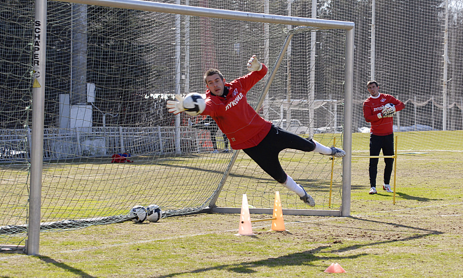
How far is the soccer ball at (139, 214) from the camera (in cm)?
1496.1
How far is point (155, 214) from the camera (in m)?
15.086
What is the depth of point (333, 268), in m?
9.055
